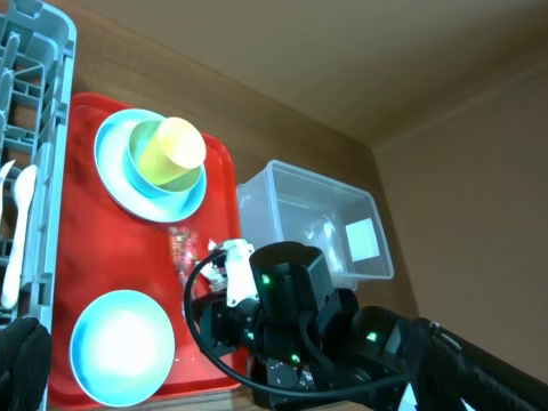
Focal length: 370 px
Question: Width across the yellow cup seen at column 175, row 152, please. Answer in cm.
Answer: 6.2 cm.

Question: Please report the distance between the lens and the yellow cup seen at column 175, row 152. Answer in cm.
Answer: 48.4 cm.

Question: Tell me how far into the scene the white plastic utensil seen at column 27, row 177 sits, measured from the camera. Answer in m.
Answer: 0.402 m.

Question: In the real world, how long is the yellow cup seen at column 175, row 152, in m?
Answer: 0.099 m.

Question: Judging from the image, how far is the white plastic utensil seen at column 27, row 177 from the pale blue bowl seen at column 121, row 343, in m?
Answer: 0.213 m.

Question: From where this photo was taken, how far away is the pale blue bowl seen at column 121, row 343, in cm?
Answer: 42.5 cm.

